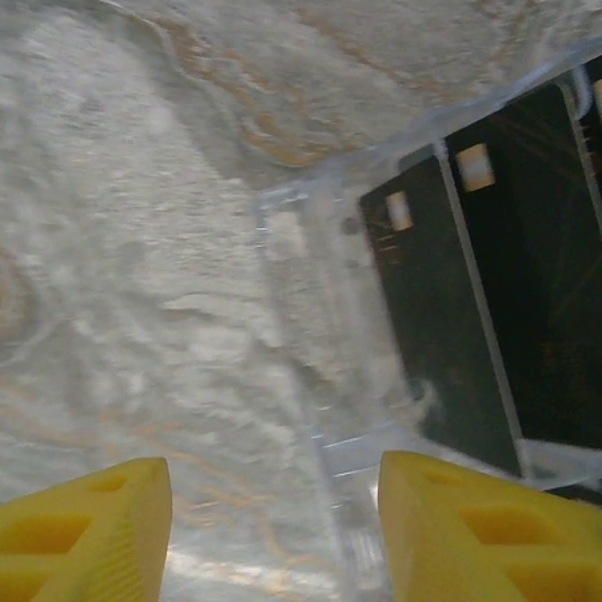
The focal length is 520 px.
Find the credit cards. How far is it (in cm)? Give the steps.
Location: (547, 295)
Edges: (499, 111), (593, 447)
Size in the image = √((593 − 499)² + (447 − 111)²) = 349 px
Real size ≈ 8.5 cm
Distance = focal length × real size / size in the image = 520 × 8.5 / 349 = 12.7 cm
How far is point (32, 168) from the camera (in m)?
0.209
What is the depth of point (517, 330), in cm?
13.5
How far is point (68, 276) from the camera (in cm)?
20.9
